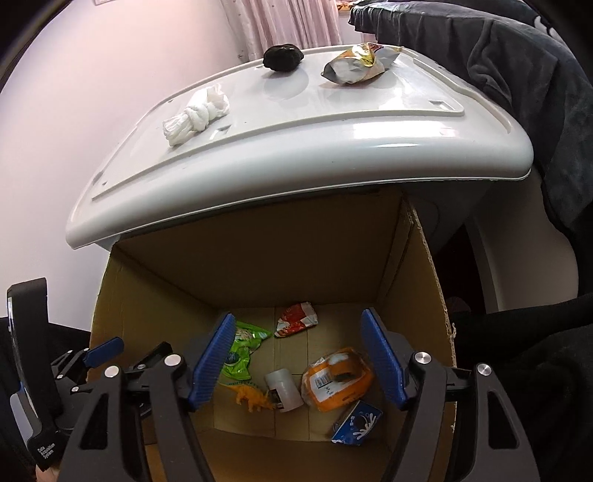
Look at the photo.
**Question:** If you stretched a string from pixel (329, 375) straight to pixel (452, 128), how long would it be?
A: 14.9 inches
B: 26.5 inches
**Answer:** A

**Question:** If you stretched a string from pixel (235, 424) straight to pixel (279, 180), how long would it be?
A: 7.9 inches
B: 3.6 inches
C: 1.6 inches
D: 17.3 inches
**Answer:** D

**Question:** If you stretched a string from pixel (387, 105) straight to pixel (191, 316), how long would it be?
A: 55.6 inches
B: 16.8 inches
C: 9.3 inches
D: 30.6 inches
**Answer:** B

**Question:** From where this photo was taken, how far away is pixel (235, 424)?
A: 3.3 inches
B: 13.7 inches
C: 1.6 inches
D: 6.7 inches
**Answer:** B

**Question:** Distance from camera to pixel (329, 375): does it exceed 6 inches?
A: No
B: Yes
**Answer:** B

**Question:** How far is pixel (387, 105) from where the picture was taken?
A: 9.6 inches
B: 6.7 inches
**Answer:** B

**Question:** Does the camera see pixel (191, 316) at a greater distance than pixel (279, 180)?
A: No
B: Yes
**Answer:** B

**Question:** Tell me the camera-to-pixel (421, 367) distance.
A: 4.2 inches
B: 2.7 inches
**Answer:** B

